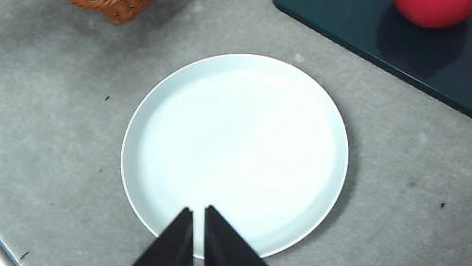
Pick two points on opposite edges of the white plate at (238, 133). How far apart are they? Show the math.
True span ≈ 18.5 cm
Opposite edges: (121, 157), (347, 153)
Span in pixels = √((347 − 121)² + (157 − 153)²) = 226 px
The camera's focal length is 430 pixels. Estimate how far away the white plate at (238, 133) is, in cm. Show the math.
Depth = focal length × true span / span in pixels = 430 × 18.5 / 226 = 35.2 cm
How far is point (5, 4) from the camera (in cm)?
51.9
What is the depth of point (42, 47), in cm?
47.1
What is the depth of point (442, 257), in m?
0.298
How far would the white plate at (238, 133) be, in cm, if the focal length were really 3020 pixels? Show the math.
Depth = focal length × true span / span in pixels = 3020 × 18.5 / 226 = 247.2 cm
